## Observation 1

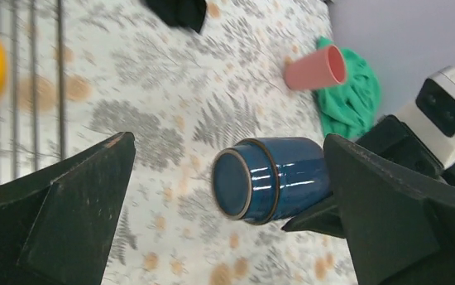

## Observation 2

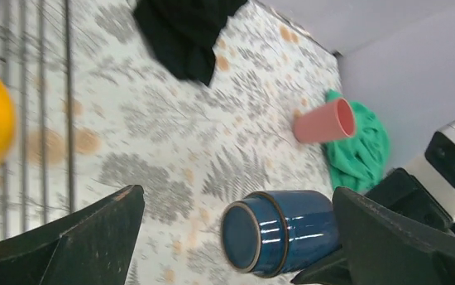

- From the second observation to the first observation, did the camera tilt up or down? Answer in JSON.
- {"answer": "down"}
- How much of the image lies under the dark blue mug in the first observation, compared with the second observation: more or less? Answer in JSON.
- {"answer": "more"}
